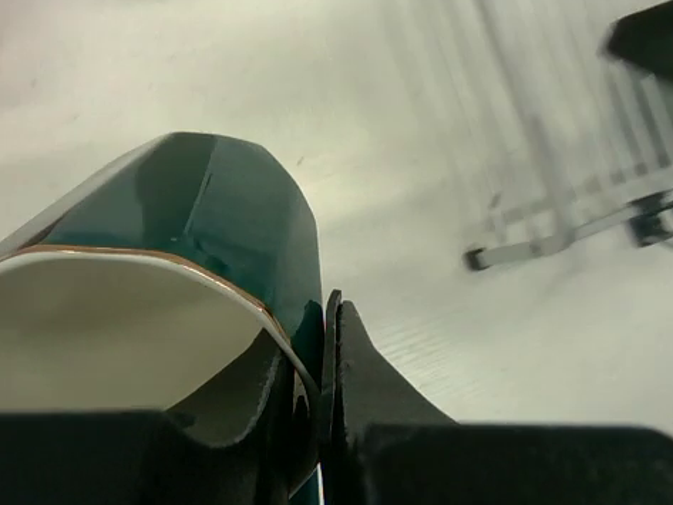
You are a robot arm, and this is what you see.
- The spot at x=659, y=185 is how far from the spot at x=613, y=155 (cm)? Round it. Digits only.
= 5
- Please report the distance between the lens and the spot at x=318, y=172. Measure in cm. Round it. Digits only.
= 35
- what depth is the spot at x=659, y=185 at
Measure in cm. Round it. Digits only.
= 44
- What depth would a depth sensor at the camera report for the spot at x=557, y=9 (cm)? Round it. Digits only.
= 43
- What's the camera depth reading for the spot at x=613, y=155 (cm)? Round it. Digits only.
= 43
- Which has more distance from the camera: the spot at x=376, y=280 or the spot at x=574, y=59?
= spot at x=574, y=59
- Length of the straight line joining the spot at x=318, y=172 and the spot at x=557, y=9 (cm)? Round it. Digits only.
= 25
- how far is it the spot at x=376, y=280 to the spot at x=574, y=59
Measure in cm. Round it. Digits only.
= 25
